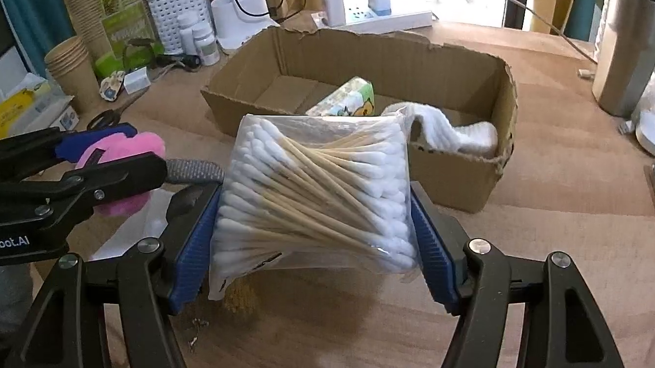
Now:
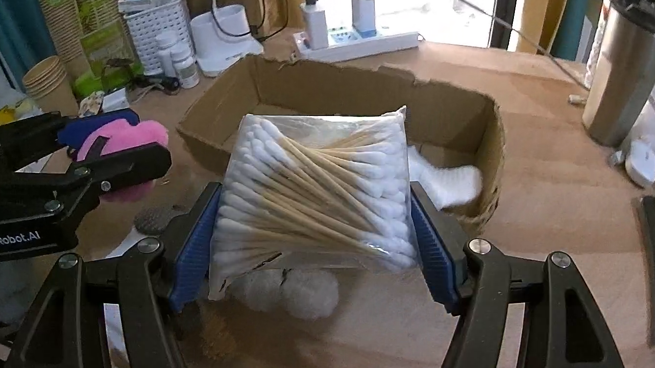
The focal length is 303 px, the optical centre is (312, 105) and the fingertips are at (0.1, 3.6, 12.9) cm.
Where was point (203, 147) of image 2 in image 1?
[230, 105]
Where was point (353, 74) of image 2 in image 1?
[370, 40]
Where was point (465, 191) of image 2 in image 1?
[481, 139]
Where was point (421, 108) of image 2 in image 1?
[435, 73]
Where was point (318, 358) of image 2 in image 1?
[339, 313]
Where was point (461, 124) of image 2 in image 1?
[475, 86]
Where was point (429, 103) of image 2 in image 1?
[444, 67]
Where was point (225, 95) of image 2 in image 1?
[247, 63]
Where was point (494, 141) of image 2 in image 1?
[506, 97]
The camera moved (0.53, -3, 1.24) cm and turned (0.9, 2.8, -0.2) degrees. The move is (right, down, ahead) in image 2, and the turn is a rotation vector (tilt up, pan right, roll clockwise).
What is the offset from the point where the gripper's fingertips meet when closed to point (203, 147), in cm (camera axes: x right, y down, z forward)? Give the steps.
Match in image 1: (230, 105)
Lens distortion: too large to triangulate
Estimated depth ≈ 24.1 cm
Right of the camera ≈ -9.2 cm
Down from the camera ≈ 3.5 cm
From the fingertips = (right, down, depth) − fingertips = (-9.2, 3.5, 24.1) − (0.1, 3.6, 12.9) = (-9.3, -0.1, 11.2) cm
Between the fingers? no
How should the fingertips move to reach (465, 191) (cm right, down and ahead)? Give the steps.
Match in image 1: (481, 139)
Lens distortion: too large to triangulate
Estimated depth ≈ 18.5 cm
Right of the camera ≈ 10.6 cm
Down from the camera ≈ 6.0 cm
From the fingertips = (right, down, depth) − fingertips = (10.6, 6.0, 18.5) − (0.1, 3.6, 12.9) = (10.5, 2.4, 5.6) cm
Between the fingers? no
